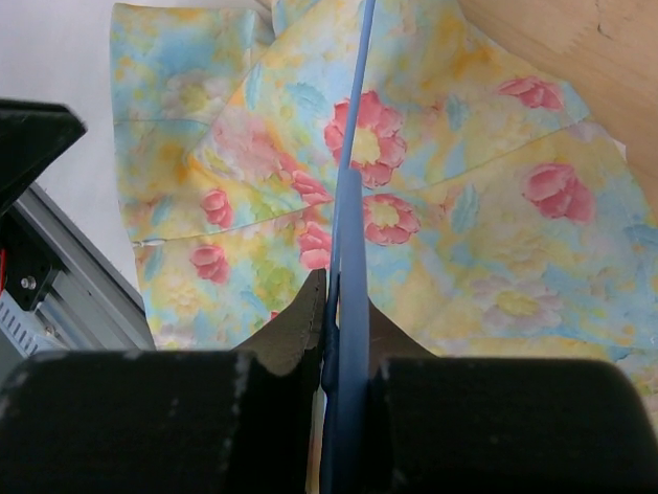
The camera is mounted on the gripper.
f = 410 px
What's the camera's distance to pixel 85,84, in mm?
About 403 mm
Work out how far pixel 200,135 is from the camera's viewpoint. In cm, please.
About 31.6 cm
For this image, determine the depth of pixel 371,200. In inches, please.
About 10.0 in
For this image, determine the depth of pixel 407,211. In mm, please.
About 255 mm
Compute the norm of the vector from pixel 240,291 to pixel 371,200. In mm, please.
About 121 mm
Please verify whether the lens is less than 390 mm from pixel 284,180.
Yes
